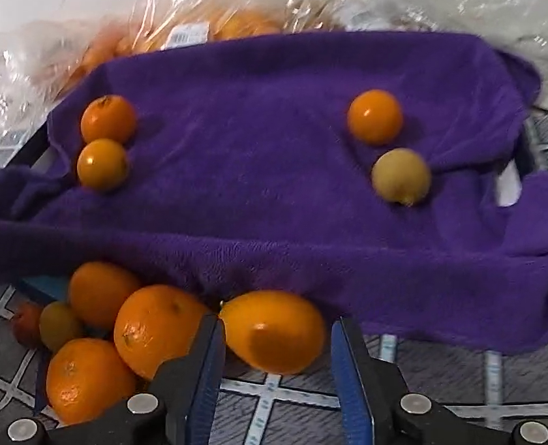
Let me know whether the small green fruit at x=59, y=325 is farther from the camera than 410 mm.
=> No
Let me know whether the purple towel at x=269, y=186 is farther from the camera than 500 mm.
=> No
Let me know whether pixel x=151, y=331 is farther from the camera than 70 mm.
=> Yes
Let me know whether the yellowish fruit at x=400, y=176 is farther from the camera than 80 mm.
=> Yes
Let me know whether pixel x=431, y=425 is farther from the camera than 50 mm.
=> Yes
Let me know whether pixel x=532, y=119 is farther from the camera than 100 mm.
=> Yes
